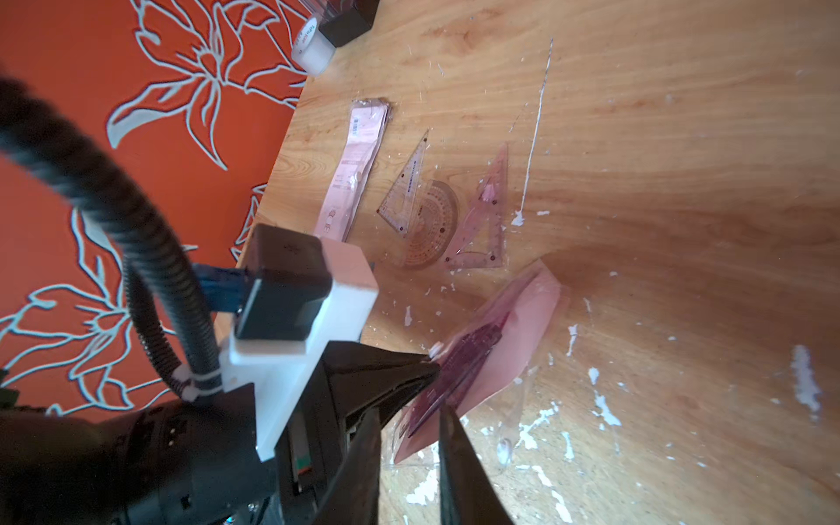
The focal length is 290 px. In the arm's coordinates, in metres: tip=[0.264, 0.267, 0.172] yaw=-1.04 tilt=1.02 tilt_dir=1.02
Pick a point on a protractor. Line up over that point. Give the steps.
Protractor: at (433, 232)
Spot straight below the gripper: (547, 404)
Error right in the image ~ -0.091 m
Error up in the image ~ 0.153 m
Image right, in the arm's axes = (cos(yaw), sin(yaw)) = (cos(-1.04), sin(-1.04)) = (0.506, -0.862)
Image up, in the arm's axes = (-sin(yaw), cos(yaw)) = (0.862, 0.506)
Move = error right * image right + error up * image up = -0.091 * (0.506, -0.862) + 0.153 * (0.862, 0.506) = (0.086, 0.156) m
Goal = tip + move = (0.264, 0.267) + (0.086, 0.156) = (0.350, 0.423) m
Distance to move = sqrt(0.086**2 + 0.156**2) = 0.178 m
Lined up before the move (within 0.02 m)? 0.178 >= 0.02, so no
